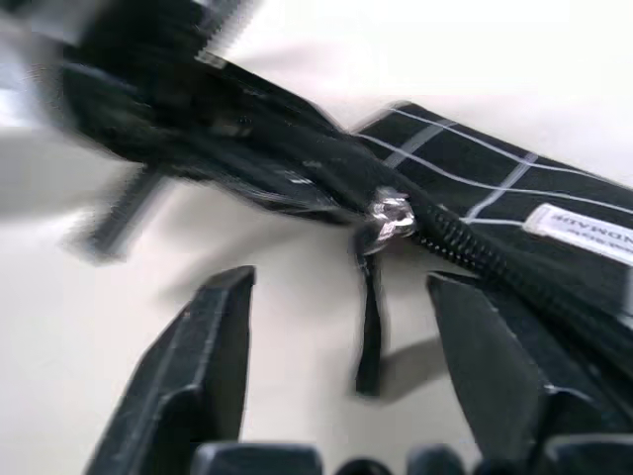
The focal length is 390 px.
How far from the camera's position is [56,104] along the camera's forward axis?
11.6cm

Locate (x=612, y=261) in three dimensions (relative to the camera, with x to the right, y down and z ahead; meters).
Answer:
(0.090, 0.007, 0.114)

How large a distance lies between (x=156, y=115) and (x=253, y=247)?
0.210 feet

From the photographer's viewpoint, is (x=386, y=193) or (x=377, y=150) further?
(x=377, y=150)

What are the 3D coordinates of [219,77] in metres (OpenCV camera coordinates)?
(-0.032, -0.055, 0.133)

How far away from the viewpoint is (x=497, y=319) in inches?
2.73

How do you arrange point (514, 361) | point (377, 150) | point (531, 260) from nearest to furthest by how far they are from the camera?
point (514, 361) → point (531, 260) → point (377, 150)

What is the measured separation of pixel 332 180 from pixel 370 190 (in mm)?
19

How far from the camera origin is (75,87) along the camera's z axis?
11.1 cm

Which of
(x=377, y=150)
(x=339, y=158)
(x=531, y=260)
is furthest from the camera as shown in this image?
(x=377, y=150)

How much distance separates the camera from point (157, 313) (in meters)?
0.159

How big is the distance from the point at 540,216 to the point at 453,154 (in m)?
0.050

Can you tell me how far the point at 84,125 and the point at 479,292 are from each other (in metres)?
0.123

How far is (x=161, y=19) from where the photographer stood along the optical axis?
10.5cm

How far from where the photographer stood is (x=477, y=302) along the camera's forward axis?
0.077 m

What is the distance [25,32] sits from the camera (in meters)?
0.104

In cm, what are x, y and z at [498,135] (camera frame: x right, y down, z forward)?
(9.5, -5.2, 19.6)

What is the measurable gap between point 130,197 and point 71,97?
0.114ft

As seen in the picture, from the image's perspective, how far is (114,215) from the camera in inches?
5.19

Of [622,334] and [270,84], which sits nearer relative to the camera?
[622,334]

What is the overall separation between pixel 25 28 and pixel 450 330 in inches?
5.26

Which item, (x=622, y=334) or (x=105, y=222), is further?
(x=105, y=222)

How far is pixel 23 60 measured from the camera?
0.112 m
